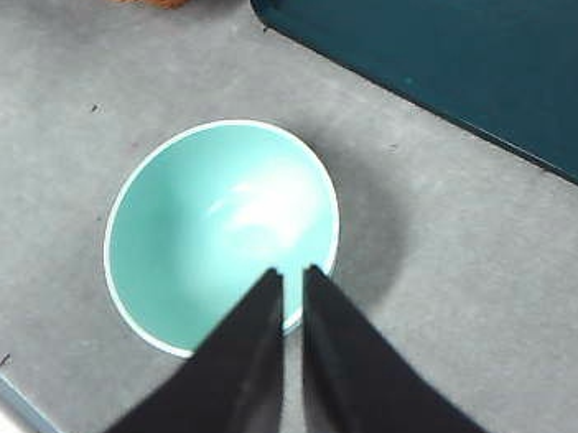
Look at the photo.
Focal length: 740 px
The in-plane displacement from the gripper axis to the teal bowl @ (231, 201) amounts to 0.033 metres to the left and 0.125 metres down.
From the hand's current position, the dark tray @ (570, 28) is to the right.
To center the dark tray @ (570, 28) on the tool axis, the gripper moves 0.158 metres to the right and 0.036 metres down.
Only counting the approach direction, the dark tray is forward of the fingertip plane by 0.304 metres.
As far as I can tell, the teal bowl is 0.417 metres from the camera.
